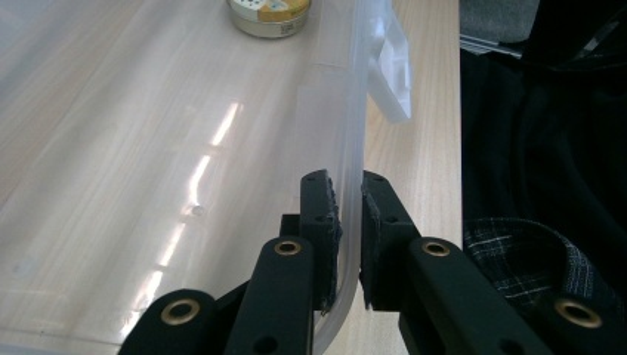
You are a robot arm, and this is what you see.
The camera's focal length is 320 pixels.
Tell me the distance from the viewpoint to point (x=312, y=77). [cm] 25.5 cm.
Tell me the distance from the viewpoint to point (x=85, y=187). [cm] 19.2 cm.
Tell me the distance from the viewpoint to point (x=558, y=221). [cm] 25.0 cm.
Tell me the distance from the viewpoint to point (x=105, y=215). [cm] 18.4 cm.
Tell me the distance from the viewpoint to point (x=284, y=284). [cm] 6.0 cm.
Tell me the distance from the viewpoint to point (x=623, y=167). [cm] 23.6 cm.
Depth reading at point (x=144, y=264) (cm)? 17.3 cm.
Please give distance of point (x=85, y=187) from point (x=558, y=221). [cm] 33.6 cm.
